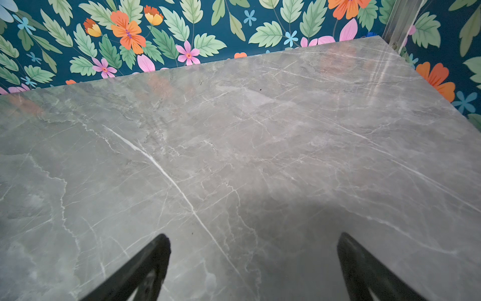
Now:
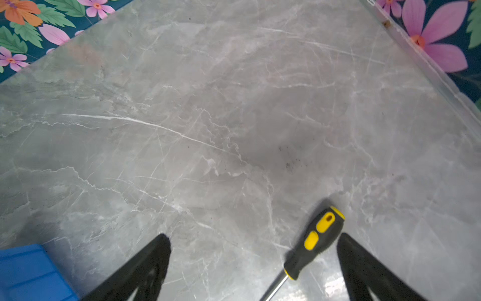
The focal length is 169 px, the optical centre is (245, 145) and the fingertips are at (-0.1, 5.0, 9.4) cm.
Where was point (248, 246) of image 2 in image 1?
out of view
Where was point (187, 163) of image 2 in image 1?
[177, 260]
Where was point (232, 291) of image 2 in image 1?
out of view
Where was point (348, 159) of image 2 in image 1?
out of view
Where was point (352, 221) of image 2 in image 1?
out of view
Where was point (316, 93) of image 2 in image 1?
[417, 254]
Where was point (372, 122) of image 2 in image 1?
out of view
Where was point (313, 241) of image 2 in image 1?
out of view
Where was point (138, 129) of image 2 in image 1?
[152, 175]
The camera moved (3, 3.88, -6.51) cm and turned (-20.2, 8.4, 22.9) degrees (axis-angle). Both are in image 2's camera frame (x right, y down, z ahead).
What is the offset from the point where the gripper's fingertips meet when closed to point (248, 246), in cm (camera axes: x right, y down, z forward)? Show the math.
Same point in image 1: out of view, so can't triangulate
Depth ~ 20.2 cm
Right of the camera ~ 0.3 cm
Down from the camera ~ 11.3 cm
From the fingertips = (right, down, depth) - fingertips = (0.3, 11.3, 20.2) - (-0.1, 5.0, 9.4) = (0.4, 6.3, 10.8) cm
Would the fingertips close on that exact spot? no
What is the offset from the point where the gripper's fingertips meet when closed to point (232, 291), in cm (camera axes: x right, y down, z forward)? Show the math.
Same point in image 1: out of view, so can't triangulate
Depth ~ 19.6 cm
Right of the camera ~ -1.6 cm
Down from the camera ~ 15.8 cm
From the fingertips = (right, down, depth) - fingertips = (-1.6, 15.8, 19.6) - (-0.1, 5.0, 9.4) = (-1.5, 10.8, 10.2) cm
Would the fingertips close on that exact spot? no
